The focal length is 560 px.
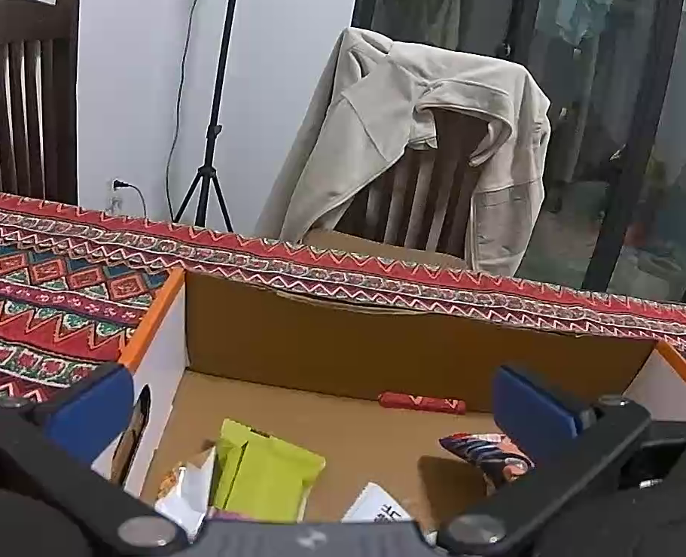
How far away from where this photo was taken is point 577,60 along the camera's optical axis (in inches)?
77.84

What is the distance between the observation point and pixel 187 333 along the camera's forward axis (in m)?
0.329

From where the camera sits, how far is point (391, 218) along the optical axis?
1.243m

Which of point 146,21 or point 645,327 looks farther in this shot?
point 146,21

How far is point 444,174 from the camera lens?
1.200 metres

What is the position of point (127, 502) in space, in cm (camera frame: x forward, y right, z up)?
(6.6, -2.8, -3.0)

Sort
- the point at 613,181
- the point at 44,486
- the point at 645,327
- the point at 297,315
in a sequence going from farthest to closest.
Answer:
the point at 613,181 → the point at 645,327 → the point at 297,315 → the point at 44,486

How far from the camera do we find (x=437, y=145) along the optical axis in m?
1.178

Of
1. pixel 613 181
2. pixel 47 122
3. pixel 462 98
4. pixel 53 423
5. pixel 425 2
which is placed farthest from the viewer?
pixel 613 181

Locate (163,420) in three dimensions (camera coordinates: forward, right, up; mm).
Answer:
(286, -95, -78)

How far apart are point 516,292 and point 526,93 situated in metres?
0.730

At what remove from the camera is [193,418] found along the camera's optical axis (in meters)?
0.304

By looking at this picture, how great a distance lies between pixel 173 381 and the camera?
0.308 m

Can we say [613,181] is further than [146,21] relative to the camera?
Yes

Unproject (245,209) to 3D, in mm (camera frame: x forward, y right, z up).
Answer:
(1776, -313, 219)

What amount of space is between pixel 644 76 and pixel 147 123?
1746mm

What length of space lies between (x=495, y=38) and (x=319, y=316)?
185.1 centimetres

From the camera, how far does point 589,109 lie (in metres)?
2.040

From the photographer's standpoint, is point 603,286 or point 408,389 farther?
point 603,286

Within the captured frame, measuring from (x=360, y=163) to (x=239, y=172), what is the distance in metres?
0.692

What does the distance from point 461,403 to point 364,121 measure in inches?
34.14

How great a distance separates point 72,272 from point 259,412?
0.211 m

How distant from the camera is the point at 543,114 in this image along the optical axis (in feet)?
3.726
